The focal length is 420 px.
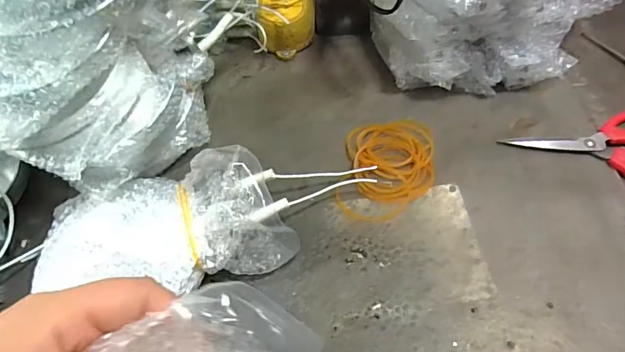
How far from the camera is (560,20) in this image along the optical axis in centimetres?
34.2

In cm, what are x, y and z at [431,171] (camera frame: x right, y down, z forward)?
(9.4, -0.3, 33.0)

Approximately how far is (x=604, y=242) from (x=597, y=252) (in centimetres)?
1.1

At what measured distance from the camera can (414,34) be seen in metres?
0.347

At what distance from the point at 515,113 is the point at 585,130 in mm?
56

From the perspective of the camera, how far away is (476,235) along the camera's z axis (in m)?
0.297

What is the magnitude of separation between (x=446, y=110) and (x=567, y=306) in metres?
0.182

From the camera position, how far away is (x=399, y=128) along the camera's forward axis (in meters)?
0.363

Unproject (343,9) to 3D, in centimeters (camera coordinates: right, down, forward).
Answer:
(3.4, -17.9, 45.1)

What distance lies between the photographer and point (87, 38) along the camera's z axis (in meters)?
0.252

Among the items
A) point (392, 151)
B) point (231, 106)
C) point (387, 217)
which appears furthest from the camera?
point (231, 106)

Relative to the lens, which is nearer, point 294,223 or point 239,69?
point 294,223

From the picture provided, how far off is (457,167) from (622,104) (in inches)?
6.68

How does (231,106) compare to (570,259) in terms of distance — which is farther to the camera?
(231,106)

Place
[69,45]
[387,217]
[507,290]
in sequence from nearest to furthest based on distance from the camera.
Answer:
[69,45] → [507,290] → [387,217]

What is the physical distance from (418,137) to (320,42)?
0.163 meters

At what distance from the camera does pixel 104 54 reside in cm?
26.6

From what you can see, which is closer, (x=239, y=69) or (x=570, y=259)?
(x=570, y=259)

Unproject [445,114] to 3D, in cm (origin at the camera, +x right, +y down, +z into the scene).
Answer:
(11.8, -5.5, 37.0)

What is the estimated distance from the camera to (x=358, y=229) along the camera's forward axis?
1.003 ft

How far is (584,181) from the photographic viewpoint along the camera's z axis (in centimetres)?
31.7

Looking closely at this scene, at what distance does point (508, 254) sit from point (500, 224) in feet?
0.077

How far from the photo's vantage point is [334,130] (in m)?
0.374
